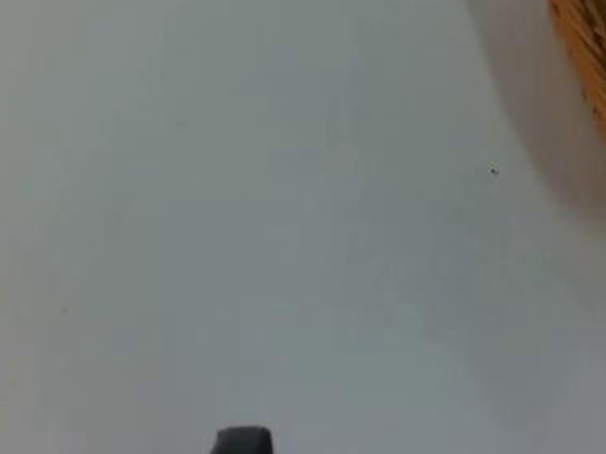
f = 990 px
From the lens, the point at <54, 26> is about 50 cm away.
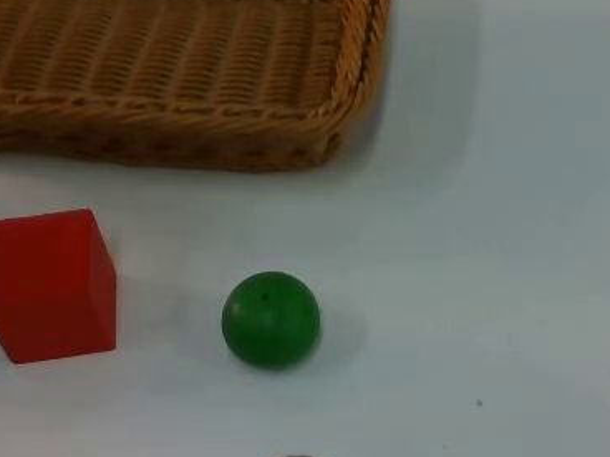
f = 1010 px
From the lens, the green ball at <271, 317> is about 44 cm away.
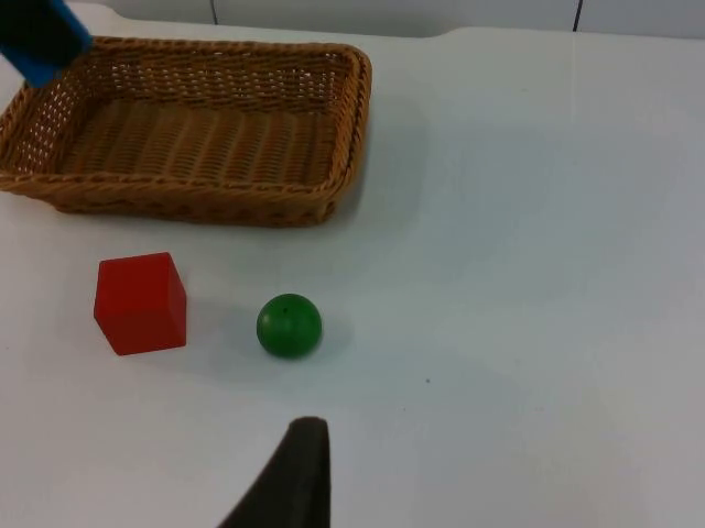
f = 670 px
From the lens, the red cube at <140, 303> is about 43 cm away.
